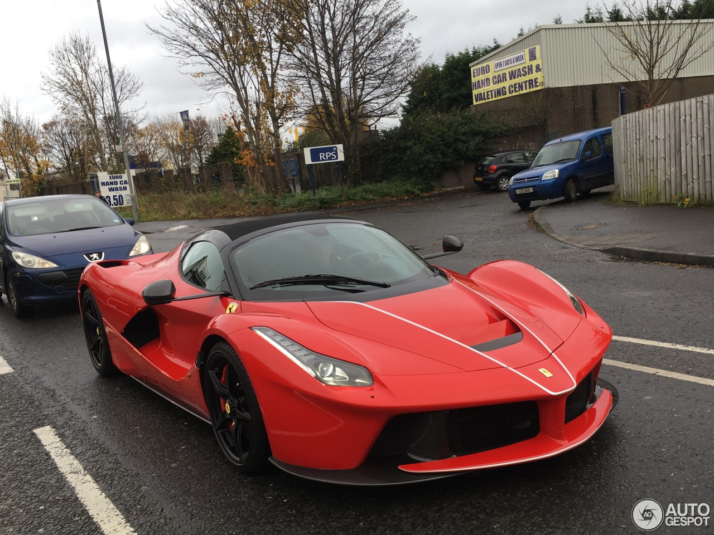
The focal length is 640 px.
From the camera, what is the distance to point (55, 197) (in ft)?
30.9

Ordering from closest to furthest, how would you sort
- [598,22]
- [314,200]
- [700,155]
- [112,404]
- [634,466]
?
1. [634,466]
2. [112,404]
3. [700,155]
4. [314,200]
5. [598,22]

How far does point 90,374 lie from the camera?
5445 mm

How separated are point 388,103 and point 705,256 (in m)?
19.5

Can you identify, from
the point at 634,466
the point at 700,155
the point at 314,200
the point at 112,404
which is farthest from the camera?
the point at 314,200

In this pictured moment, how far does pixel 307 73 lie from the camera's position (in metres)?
25.8

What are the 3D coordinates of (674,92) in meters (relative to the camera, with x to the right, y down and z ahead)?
(17.52, -9.66, 35.22)

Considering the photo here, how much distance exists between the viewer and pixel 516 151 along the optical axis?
84.4 ft

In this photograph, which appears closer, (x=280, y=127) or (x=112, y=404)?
(x=112, y=404)

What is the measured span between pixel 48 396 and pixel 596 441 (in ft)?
13.1

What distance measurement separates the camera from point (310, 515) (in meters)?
2.82

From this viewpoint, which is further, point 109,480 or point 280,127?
point 280,127

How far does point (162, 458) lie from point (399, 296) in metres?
1.61

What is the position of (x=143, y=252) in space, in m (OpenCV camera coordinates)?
(-2.83, -0.20, 8.47)

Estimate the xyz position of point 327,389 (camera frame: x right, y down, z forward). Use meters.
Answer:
(-0.12, 0.51, 2.68)

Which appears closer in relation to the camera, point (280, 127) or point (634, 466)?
point (634, 466)

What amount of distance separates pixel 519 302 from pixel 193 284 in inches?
82.5

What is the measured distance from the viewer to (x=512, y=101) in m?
34.0

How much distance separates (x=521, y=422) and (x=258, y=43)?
90.9 ft

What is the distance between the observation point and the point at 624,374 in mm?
4250

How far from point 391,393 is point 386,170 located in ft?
87.9

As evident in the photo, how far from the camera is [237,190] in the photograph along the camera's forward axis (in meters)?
37.7

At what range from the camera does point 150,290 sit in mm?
3783
